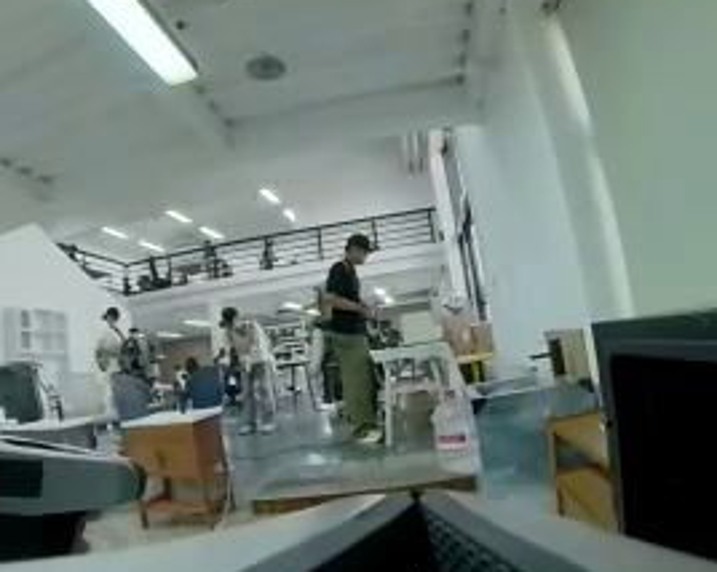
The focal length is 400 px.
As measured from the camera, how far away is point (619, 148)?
133.6 centimetres

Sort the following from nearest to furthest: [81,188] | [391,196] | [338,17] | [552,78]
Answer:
[552,78]
[338,17]
[81,188]
[391,196]

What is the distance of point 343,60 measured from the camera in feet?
7.85

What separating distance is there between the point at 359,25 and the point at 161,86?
1.20 meters

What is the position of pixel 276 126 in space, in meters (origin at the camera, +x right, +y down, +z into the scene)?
(-0.623, -1.178, 2.934)

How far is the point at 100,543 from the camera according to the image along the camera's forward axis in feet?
7.35

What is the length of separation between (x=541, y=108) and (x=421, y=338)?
197.4cm

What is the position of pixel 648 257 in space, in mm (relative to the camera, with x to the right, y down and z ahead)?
(1059, -111, 1256)

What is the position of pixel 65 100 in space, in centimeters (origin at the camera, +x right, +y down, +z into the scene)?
(-192.1, -118.8, 227.6)

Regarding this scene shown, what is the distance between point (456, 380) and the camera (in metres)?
2.67

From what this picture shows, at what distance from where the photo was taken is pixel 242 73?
2394mm

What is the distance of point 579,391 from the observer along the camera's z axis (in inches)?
54.53

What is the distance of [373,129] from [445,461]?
7.573ft

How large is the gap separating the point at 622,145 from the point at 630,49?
0.37m

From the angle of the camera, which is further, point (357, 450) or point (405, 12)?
point (357, 450)

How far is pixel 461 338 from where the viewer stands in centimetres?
402.0

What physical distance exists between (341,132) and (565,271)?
1932 millimetres

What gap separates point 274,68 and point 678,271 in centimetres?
199.7

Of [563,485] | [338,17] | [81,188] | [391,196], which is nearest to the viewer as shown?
[563,485]

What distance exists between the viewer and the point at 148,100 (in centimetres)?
247.8

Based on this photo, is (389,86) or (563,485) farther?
(389,86)

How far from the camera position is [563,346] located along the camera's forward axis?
1.65 meters

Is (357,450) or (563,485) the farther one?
(357,450)
